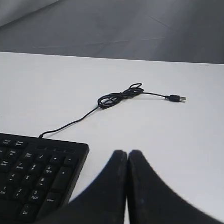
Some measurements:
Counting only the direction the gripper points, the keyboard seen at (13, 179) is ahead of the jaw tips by 13.8 cm.
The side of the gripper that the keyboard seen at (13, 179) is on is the left.
